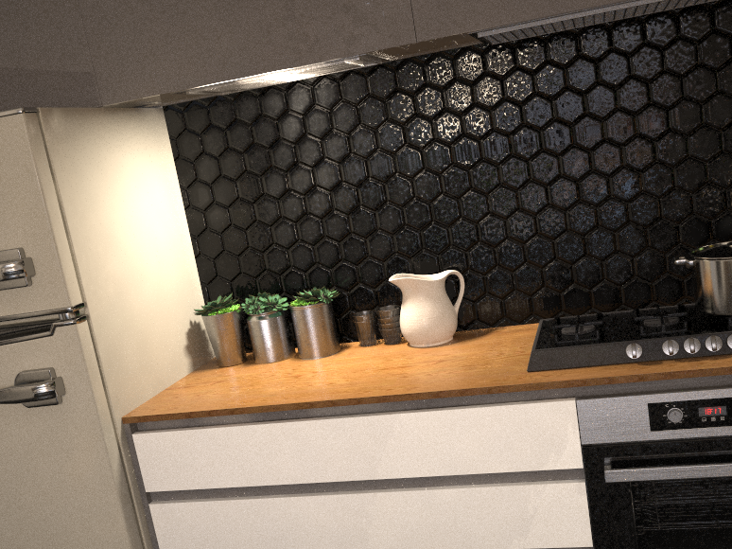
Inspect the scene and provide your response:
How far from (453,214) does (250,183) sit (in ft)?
2.15

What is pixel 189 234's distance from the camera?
2758 mm

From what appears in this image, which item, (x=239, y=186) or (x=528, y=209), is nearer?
(x=528, y=209)

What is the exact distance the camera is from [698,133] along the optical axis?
2301 millimetres

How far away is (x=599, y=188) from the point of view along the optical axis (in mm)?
2396

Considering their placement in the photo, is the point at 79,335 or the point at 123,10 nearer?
the point at 79,335

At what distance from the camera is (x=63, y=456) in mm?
2206

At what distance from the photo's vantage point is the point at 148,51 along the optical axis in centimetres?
231

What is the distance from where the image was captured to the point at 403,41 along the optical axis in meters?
2.13

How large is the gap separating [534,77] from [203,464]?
1.41 m

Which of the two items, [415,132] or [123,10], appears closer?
[123,10]

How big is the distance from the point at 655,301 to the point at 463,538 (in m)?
0.90

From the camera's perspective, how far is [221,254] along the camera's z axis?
2.74m

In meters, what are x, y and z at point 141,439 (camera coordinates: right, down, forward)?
(-0.61, 0.45, 2.25)

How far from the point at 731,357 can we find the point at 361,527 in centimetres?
99

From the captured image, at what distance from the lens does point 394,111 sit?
2508 millimetres

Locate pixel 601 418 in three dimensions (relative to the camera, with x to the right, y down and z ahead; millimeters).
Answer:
(545, 334, 1914)

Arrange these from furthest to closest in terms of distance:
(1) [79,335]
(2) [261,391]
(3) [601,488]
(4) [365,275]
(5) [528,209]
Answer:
1. (4) [365,275]
2. (5) [528,209]
3. (2) [261,391]
4. (1) [79,335]
5. (3) [601,488]

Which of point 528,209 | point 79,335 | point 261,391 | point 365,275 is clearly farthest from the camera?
point 365,275

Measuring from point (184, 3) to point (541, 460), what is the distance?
4.88 feet

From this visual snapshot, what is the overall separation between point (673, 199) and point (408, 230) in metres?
0.77

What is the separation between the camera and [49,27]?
7.78 feet

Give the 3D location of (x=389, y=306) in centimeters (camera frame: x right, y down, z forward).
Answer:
(7, 10, 260)
